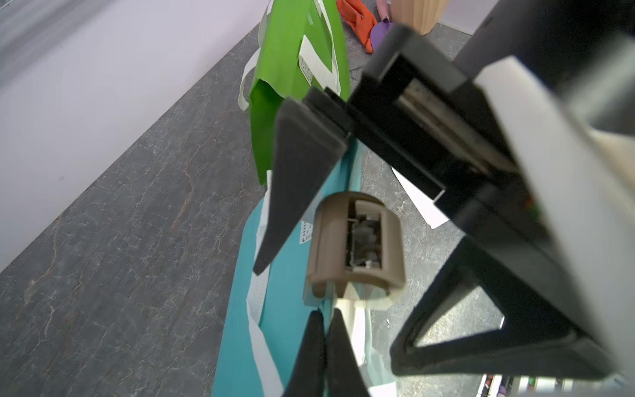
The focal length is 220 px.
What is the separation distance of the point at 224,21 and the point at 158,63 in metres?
0.17

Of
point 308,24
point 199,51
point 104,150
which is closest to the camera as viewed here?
point 308,24

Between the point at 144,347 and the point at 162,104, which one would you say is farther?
the point at 162,104

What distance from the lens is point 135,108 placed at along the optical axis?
0.44 meters

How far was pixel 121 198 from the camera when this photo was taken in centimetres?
41.1

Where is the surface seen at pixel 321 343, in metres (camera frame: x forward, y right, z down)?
(0.075, 0.001, 0.046)

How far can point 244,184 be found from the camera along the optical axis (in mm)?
413

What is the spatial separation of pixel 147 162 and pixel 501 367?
55.2cm

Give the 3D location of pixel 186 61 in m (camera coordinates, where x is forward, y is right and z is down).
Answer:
(0.472, -0.284, -0.266)

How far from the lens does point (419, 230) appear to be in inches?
14.69

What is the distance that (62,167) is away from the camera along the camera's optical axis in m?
0.40

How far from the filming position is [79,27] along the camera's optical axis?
33.7cm

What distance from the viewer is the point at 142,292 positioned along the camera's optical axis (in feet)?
1.16

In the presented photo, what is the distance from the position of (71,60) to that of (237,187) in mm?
304

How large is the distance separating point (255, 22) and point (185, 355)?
0.67m

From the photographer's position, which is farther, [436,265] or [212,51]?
[212,51]

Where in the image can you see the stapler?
(353, 244)

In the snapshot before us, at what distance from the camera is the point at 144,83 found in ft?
1.41
